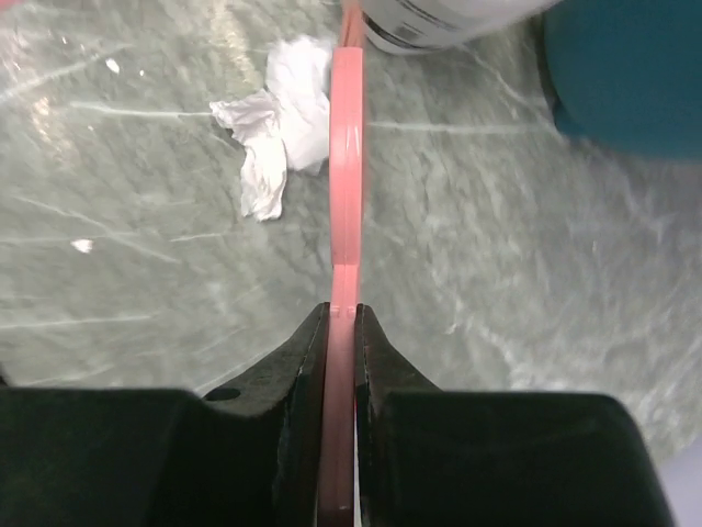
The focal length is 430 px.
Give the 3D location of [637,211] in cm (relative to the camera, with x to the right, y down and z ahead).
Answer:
(25.3, -4.5, 38.8)

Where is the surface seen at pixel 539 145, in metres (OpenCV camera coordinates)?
(0.144, -0.093, 0.345)

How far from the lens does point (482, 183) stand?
33.4 cm

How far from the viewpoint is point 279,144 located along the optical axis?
28.1 cm

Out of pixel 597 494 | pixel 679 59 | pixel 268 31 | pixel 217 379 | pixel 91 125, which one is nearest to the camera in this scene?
pixel 597 494

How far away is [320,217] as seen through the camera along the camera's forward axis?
0.30 meters

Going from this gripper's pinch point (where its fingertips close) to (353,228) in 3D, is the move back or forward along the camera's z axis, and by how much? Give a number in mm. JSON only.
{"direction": "back", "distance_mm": 18}

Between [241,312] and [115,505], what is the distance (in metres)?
0.27

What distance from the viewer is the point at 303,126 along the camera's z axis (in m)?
0.28

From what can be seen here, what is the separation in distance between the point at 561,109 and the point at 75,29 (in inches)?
13.12

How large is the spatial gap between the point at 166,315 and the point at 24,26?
17.8 centimetres

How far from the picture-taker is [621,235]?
0.39m

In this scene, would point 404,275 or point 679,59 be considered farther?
point 404,275

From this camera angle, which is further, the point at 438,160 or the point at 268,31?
the point at 438,160

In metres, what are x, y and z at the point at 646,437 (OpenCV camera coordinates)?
(0.296, 0.181, 0.439)

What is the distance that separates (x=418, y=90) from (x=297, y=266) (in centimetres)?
15.1

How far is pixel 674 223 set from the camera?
40.4 cm

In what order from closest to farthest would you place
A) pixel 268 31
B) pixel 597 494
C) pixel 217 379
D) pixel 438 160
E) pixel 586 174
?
pixel 597 494 < pixel 268 31 < pixel 217 379 < pixel 438 160 < pixel 586 174

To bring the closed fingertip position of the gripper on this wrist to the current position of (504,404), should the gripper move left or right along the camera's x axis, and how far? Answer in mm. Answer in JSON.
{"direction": "right", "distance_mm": 16}

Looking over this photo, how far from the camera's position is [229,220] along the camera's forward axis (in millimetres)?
281

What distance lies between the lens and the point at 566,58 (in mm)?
288

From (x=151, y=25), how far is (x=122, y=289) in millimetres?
159

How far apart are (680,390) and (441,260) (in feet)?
1.06

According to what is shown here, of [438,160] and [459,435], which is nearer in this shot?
[459,435]

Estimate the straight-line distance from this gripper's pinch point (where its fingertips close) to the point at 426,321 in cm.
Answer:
19.9

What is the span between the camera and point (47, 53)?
0.778 ft

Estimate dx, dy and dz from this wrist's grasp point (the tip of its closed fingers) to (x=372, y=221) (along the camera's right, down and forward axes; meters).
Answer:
(0.015, -0.047, 0.162)
